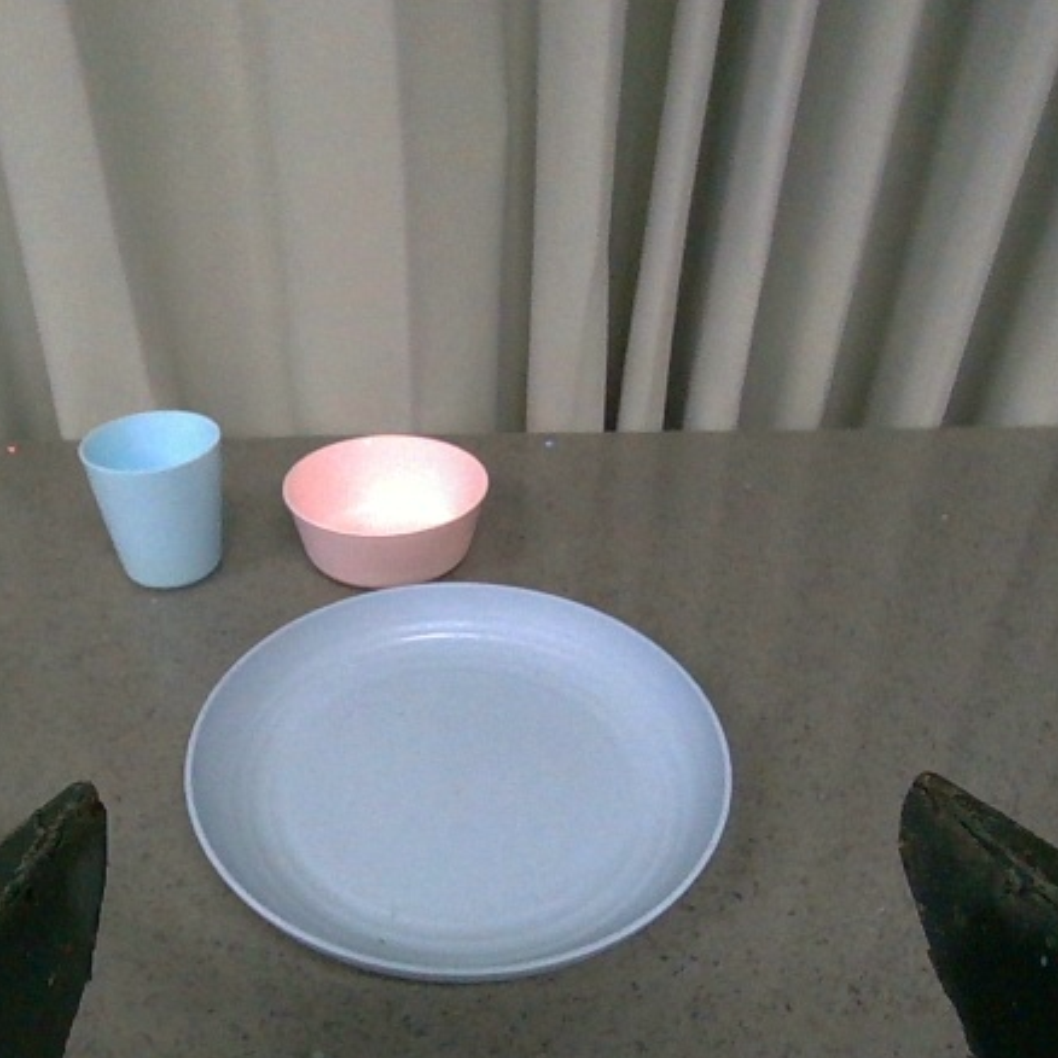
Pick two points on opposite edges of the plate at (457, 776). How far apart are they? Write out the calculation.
Actual size ≈ 22.0 cm
Edges: (184, 782), (733, 782)
Apparent size = 733 - 184 = 549 px
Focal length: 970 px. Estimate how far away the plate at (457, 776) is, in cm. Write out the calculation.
Depth = focal length · actual size / apparent size = 970 · 22.0 / 549 = 38.9 cm
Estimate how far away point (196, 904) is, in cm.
37.2
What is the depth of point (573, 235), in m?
0.633
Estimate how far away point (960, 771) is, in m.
0.424
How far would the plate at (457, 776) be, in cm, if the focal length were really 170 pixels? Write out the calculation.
Depth = focal length · actual size / apparent size = 170 · 22.0 / 549 = 6.8 cm
